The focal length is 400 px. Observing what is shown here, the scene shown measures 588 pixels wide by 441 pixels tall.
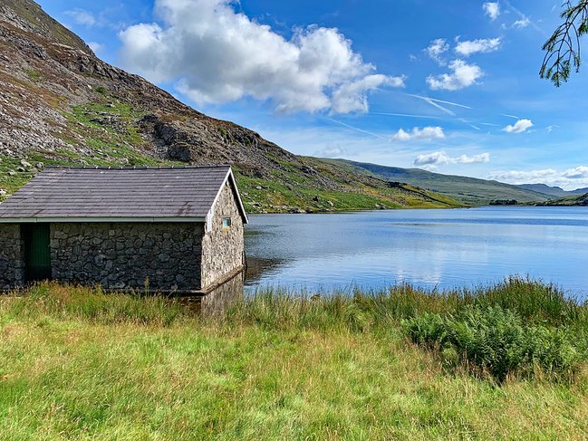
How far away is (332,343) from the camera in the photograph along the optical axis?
8622 mm

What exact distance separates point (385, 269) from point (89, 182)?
17863mm

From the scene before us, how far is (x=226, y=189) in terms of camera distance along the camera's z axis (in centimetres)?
1981

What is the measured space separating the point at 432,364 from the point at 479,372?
0.81 metres

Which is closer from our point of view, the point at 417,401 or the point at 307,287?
the point at 417,401

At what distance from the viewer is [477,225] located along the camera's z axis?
68.0m

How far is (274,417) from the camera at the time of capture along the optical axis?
16.5ft

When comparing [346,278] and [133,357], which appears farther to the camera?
[346,278]

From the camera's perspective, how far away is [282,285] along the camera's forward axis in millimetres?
20584

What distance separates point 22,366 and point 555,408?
25.4 feet

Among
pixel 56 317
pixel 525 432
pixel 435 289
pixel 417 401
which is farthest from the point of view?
pixel 435 289

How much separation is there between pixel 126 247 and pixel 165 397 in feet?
39.2

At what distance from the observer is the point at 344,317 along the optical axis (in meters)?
11.5

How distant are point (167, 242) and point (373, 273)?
13441mm

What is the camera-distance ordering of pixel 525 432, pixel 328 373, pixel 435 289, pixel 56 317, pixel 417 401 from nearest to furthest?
pixel 525 432 < pixel 417 401 < pixel 328 373 < pixel 56 317 < pixel 435 289

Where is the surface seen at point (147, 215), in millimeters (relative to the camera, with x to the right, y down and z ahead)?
(-5773, -211, 15858)

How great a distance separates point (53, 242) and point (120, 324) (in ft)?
27.6

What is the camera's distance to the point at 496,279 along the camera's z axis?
2207 centimetres

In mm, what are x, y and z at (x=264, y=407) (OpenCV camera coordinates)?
(-400, 2534, 5370)

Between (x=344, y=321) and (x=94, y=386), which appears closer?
(x=94, y=386)

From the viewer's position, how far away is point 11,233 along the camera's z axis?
16368 mm

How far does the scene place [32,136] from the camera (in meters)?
64.7

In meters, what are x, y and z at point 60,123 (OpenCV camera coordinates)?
(-45.85, -19.03, 79.69)
